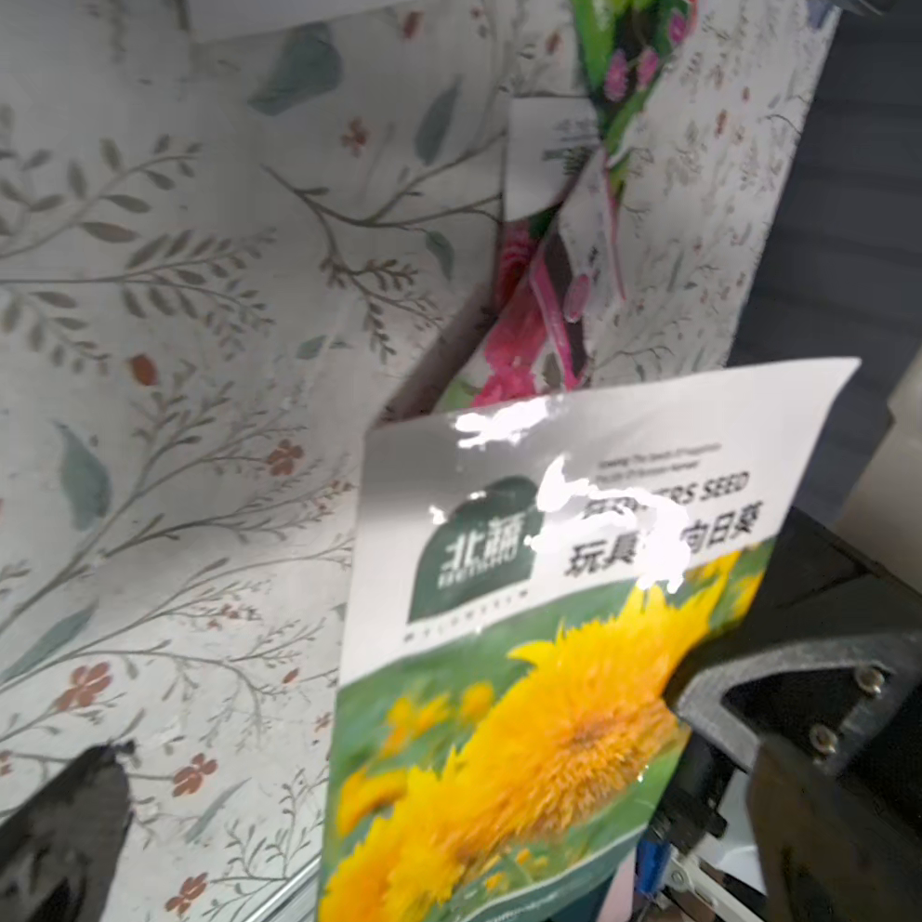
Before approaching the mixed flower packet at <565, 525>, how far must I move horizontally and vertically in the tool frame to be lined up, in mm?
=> right: 23 mm; up: 27 mm
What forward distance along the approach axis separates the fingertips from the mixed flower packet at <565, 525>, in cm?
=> approximately 2.3 cm
